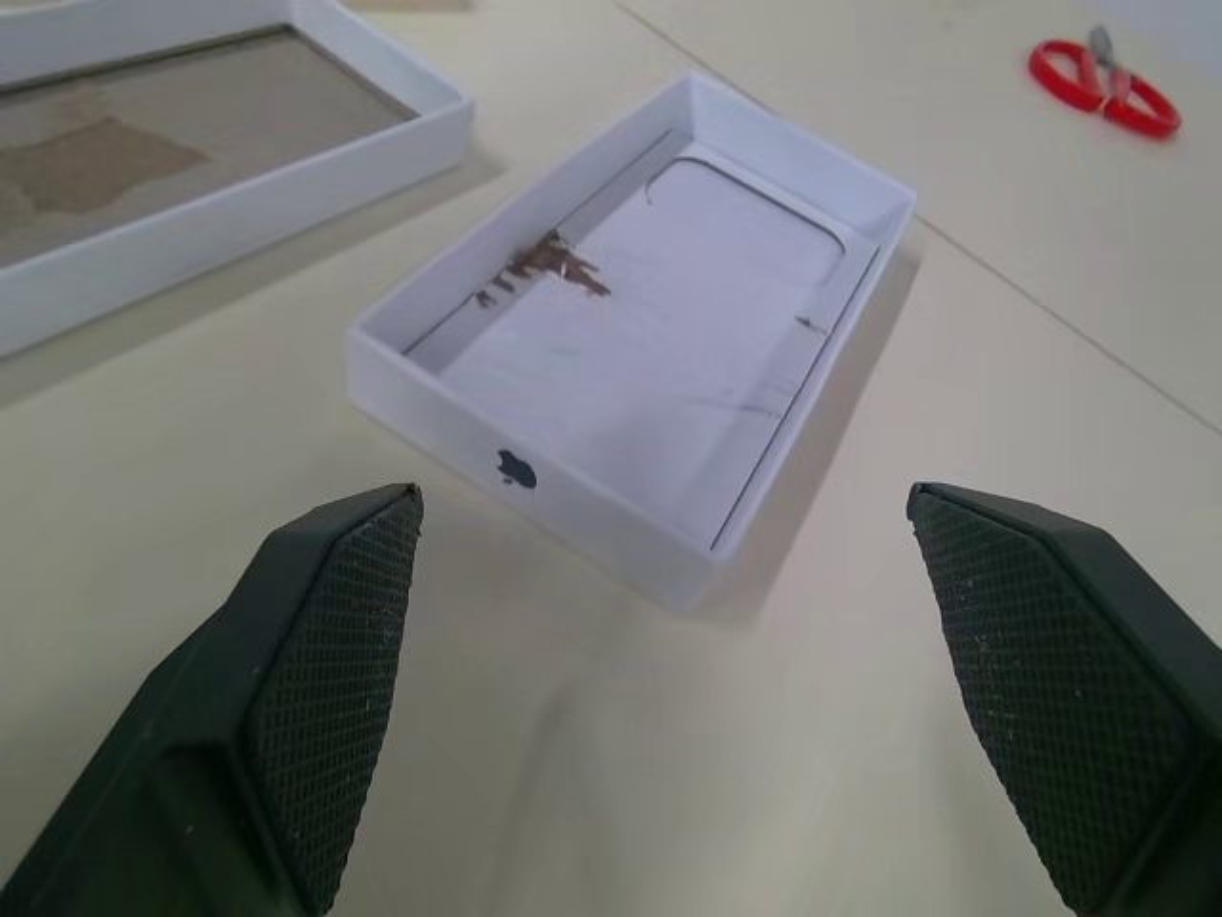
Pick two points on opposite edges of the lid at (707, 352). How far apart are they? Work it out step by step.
Actual size ~ 12.5 cm
Edge pixels: (479, 225), (845, 429)
Apparent size = sqrt((845 - 479)**2 + (429 - 225)**2) = 419 px
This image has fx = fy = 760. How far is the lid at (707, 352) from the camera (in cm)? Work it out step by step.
Depth = focal length * actual size / apparent size = 760 * 12.5 / 419 = 22.7 cm
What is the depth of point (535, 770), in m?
0.15
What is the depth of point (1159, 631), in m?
0.06
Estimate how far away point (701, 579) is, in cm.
16.8
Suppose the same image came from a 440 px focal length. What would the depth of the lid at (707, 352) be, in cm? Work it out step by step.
Depth = focal length * actual size / apparent size = 440 * 12.5 / 419 = 13.1 cm
